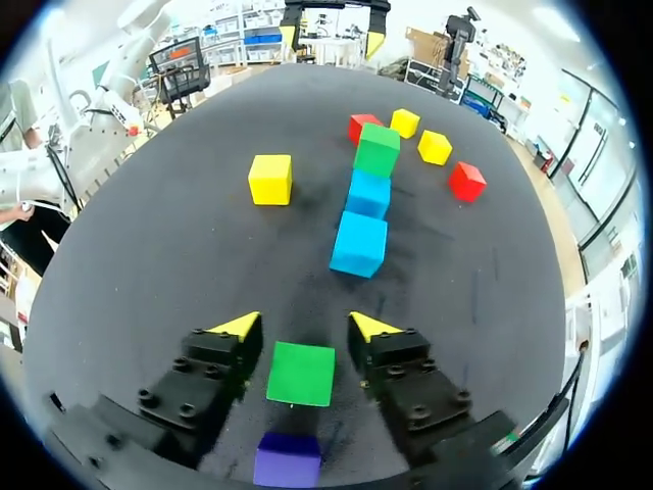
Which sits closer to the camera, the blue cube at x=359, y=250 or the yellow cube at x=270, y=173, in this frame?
blue cube

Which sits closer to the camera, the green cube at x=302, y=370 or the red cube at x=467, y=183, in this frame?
green cube

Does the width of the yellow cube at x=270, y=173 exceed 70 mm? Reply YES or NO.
NO

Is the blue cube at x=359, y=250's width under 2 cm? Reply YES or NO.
NO

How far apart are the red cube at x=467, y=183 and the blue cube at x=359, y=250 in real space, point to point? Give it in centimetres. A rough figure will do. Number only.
16

